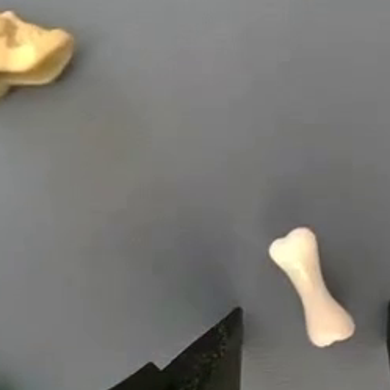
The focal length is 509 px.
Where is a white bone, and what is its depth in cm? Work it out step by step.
Pixel: (311, 287)
Edges: (286, 234), (337, 340)
Size in the image = √((337 - 286)² + (340 - 234)²) = 118 px
Physical size ≈ 2.4 cm
Distance = focal length × physical size / size in the image = 509 × 2.4 / 118 = 10.4 cm
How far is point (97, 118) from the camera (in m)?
0.095
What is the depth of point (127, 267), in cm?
10.1
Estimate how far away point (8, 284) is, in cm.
10.1
